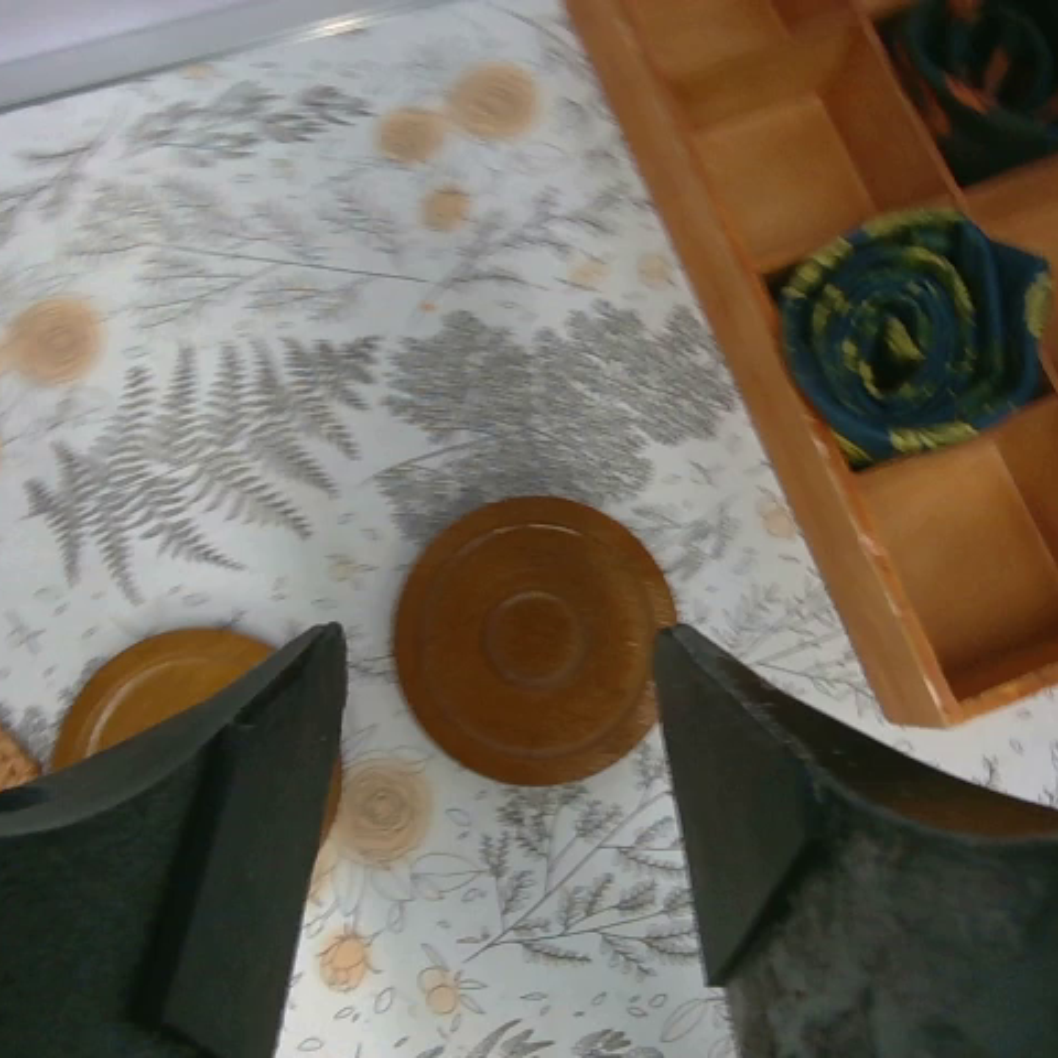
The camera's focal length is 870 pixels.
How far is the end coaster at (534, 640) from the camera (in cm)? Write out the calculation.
Actual span: about 10.8 cm
Edges: (502, 780), (558, 499)
Span in pixels = sqrt((558 - 502)^2 + (780 - 499)^2) = 287 px
Distance from the camera = focal length * actual span / span in pixels = 870 * 10.8 / 287 = 32.7 cm
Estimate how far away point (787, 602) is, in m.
0.339
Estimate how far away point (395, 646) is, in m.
0.327
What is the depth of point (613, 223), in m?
0.369
